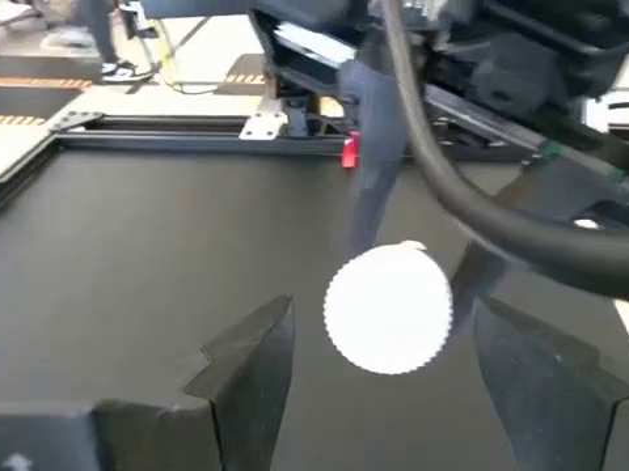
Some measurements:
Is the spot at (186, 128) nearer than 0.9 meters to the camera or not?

yes

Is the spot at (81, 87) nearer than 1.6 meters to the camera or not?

no

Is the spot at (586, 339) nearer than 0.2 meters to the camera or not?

no

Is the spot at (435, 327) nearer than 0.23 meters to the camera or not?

yes

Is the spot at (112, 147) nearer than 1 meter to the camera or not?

yes

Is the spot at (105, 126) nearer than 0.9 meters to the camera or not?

yes

